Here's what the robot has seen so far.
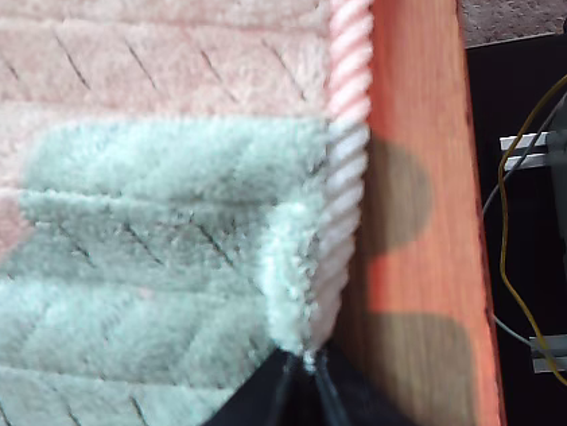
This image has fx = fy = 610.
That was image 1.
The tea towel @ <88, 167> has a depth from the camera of 13.8 cm.
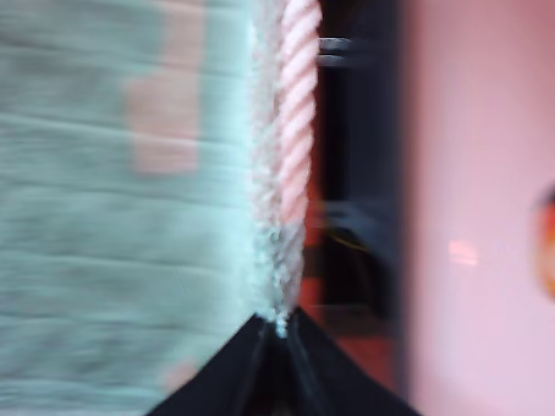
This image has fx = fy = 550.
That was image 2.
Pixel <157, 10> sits 17.1 cm from the camera.
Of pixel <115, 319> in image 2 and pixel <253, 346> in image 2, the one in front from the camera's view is pixel <253, 346> in image 2.
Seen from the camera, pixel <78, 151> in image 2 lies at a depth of 16.9 cm.
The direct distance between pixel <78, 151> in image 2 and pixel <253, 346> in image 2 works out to 9.4 cm.
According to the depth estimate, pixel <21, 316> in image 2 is 17.0 cm from the camera.
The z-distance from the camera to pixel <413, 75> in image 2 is 19.2 cm.
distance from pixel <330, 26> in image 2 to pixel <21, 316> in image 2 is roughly 13.7 cm
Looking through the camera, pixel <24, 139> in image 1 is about 14.3 cm away.
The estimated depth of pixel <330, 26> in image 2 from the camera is 18.6 cm.
